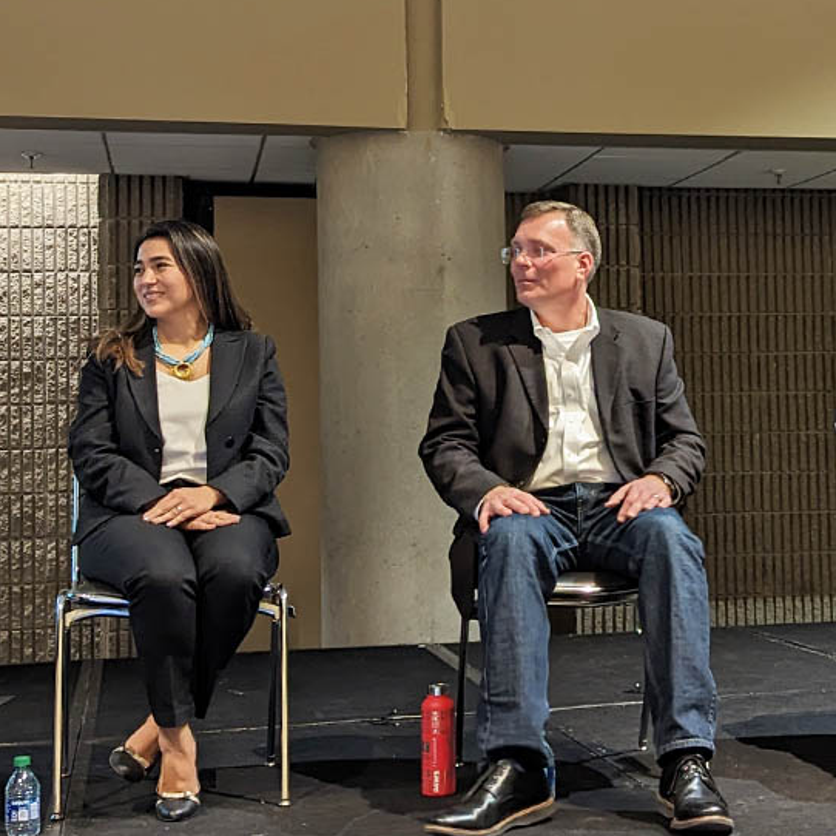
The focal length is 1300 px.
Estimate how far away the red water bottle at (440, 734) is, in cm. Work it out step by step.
Edges: (438, 683), (438, 798)
Physical span: about 23.0 cm
Span in the image = 798 - 683 = 115 px
Distance = focal length * physical span / span in the image = 1300 * 23.0 / 115 = 260.0 cm
